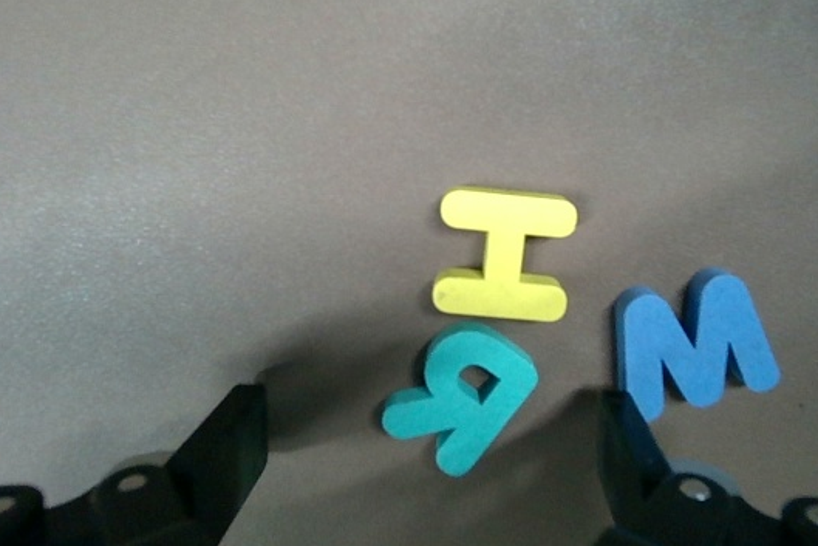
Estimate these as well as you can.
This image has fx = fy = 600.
the blue letter at (721,339) lateral side vs the fingertips - right
wrist image vertical delta from the tool axis to the blue letter at (721,339) - up by 2.9 cm
